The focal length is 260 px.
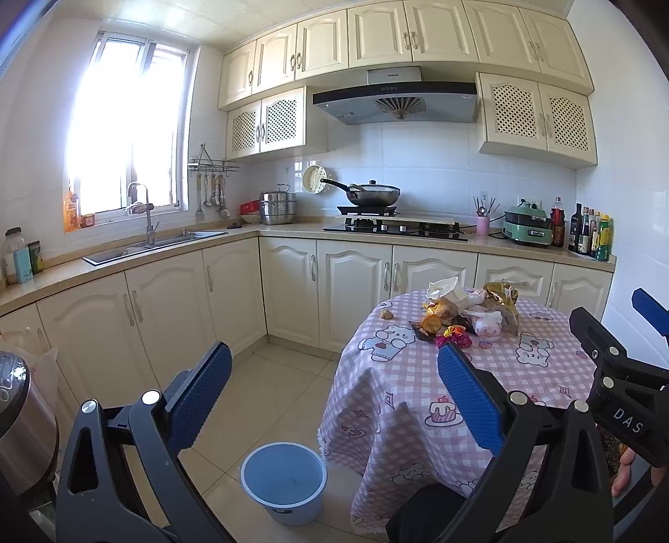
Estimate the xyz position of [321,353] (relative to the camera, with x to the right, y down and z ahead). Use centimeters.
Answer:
(-7.8, 50.3, 153.5)

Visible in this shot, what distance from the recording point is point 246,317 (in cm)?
147.1

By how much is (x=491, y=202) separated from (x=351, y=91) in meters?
1.064

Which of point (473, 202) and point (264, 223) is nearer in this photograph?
point (473, 202)

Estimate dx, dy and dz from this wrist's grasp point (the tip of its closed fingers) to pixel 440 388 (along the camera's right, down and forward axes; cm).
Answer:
(14.9, 12.9, 18.6)

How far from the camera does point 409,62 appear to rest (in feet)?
3.286

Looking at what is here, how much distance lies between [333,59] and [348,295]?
4.600 ft

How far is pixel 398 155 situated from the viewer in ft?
5.134

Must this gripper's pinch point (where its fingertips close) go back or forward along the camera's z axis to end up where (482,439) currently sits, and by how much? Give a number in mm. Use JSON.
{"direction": "back", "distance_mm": 61}

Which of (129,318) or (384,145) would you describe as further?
(384,145)

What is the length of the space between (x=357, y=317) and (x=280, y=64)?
1692mm

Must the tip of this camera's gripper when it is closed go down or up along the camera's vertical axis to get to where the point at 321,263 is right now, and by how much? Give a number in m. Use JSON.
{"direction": "up", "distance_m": 0.079}

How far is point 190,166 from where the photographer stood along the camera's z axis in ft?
4.922

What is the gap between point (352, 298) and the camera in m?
1.339

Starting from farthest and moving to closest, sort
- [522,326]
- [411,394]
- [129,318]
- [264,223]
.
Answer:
[264,223] > [129,318] > [522,326] > [411,394]

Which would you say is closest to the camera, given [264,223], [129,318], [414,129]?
[129,318]

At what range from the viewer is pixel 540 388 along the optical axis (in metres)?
0.267

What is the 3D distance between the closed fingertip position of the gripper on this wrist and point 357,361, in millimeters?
334

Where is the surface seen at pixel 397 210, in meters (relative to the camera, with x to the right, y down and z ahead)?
(0.416, -0.409, 1.657)

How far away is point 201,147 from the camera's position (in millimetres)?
1552

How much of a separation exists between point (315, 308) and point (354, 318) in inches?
9.36

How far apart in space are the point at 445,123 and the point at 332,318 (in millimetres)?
1434

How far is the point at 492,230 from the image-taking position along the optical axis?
1387mm

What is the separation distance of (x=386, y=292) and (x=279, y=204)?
38.96 inches

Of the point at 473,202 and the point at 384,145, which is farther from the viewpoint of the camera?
the point at 384,145

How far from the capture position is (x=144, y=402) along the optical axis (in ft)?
0.208

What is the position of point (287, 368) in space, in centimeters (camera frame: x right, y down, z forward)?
(-28.1, 56.9, 144.1)
